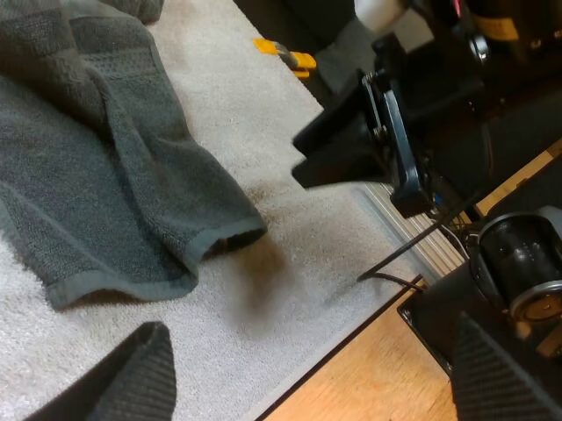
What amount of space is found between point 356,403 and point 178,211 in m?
0.191

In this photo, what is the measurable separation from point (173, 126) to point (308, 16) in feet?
3.535

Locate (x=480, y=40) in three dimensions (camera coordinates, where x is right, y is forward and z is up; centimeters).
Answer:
(9.7, 27.8, 9.3)

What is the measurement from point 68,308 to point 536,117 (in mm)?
1034

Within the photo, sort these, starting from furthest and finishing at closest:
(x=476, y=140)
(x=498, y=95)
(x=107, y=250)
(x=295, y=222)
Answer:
1. (x=476, y=140)
2. (x=295, y=222)
3. (x=107, y=250)
4. (x=498, y=95)

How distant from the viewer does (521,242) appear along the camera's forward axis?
412mm

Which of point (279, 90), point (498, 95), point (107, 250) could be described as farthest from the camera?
point (279, 90)

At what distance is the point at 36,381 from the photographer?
0.920ft

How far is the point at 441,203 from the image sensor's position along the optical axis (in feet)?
3.405

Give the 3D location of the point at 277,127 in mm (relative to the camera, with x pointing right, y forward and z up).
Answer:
(-18, 613, 106)

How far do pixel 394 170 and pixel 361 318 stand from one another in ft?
0.596

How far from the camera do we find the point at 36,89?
1.363 feet

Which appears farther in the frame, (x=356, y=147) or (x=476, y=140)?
(x=476, y=140)

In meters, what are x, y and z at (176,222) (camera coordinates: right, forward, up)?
(-0.086, 0.396, -0.002)

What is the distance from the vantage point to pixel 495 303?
0.419 metres

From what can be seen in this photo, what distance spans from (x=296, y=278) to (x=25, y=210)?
204 mm

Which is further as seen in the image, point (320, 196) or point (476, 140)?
point (476, 140)

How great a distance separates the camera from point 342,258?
0.486 m

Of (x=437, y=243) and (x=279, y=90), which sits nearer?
(x=437, y=243)

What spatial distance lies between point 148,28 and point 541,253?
46.5 cm

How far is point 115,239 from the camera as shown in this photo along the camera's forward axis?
369 millimetres

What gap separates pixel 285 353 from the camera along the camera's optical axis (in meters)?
0.381

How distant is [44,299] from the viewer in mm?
312
